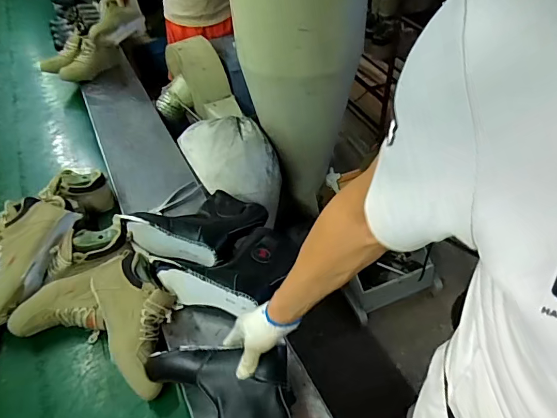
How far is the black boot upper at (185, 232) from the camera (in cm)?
103.6
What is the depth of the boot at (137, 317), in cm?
86.4
